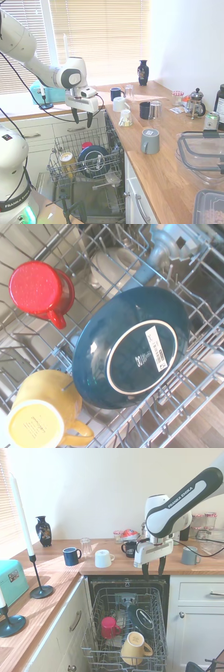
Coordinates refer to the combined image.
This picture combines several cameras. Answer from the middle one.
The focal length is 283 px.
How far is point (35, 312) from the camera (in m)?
0.427
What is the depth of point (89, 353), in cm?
37.5
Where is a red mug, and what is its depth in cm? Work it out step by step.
Location: (41, 289)
Endpoints: (31, 314), (54, 268)
Size in pixels = sqrt((54 - 31)^2 + (314 - 268)^2) = 51 px
Physical size ≈ 7.6 cm
Distance = focal length * physical size / size in pixels = 283 * 7.6 / 51 = 42.2 cm
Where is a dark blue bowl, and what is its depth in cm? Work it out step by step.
Location: (132, 346)
Endpoints: (81, 396), (176, 297)
Size in pixels = sqrt((176 - 81)^2 + (396 - 297)^2) = 137 px
Physical size ≈ 19.9 cm
Distance = focal length * physical size / size in pixels = 283 * 19.9 / 137 = 41.1 cm
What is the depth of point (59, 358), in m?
0.500
